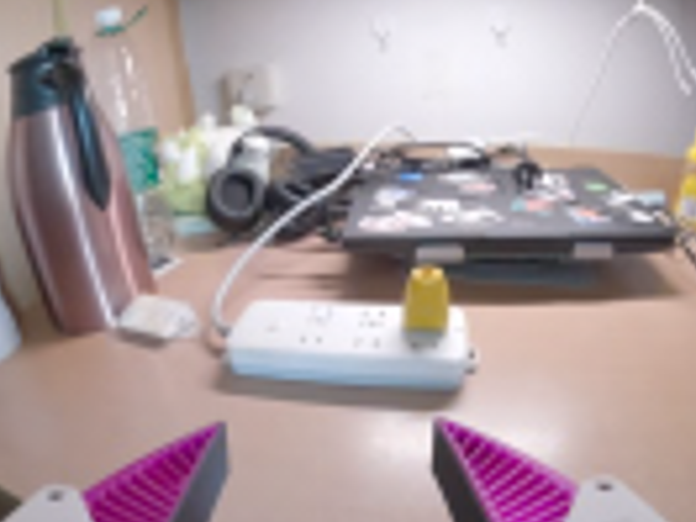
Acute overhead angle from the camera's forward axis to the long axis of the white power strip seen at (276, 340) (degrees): 79 degrees
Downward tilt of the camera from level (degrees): 26 degrees
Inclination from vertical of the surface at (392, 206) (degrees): 89 degrees
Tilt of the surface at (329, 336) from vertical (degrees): 89 degrees
